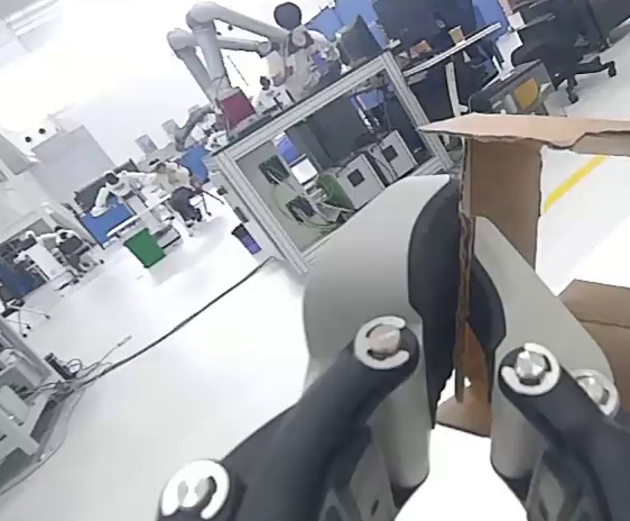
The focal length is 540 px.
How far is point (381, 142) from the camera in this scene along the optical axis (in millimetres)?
3284

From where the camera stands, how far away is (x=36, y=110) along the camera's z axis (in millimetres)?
7591

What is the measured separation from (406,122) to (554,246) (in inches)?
71.10

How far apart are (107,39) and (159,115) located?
109.8 centimetres

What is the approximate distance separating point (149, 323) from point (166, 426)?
2.08 metres

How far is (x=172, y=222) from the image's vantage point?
779.4 cm

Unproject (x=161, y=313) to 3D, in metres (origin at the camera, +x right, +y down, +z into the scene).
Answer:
(-1.227, 0.432, 4.875)

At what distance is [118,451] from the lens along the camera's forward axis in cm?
294.4

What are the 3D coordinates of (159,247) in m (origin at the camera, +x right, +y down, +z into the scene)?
(-1.918, -0.174, 7.456)

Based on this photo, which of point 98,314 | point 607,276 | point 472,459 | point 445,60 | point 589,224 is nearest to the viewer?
point 472,459

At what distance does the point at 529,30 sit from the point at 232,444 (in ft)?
11.45

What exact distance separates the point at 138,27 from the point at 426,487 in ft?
26.23

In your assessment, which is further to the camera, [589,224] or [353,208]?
[353,208]

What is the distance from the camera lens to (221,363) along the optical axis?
308.7 centimetres

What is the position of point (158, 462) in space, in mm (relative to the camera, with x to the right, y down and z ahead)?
(-656, 862, 2565)

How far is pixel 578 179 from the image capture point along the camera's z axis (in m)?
2.27

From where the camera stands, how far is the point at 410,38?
3152 millimetres

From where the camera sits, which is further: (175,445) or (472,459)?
(175,445)

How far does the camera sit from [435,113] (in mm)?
3347

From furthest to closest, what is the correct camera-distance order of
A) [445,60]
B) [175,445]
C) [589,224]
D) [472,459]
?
1. [445,60]
2. [175,445]
3. [589,224]
4. [472,459]

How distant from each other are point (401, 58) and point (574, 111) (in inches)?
45.36

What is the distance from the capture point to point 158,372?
3626mm

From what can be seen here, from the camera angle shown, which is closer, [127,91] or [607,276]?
[607,276]
